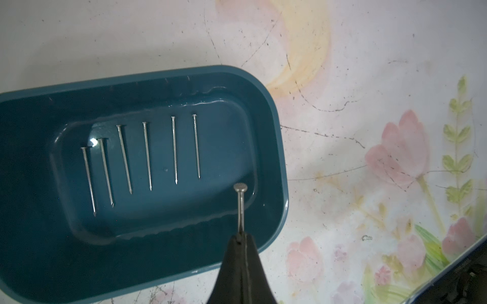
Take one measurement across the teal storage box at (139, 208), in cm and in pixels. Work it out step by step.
Real span: about 16.6 cm
Edge pixels: (122, 76), (150, 287)
Apparent span = sqrt((150 - 122)^2 + (287 - 76)^2) = 213 px
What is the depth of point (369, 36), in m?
0.225
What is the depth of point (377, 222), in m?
0.253
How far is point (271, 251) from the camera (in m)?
0.233
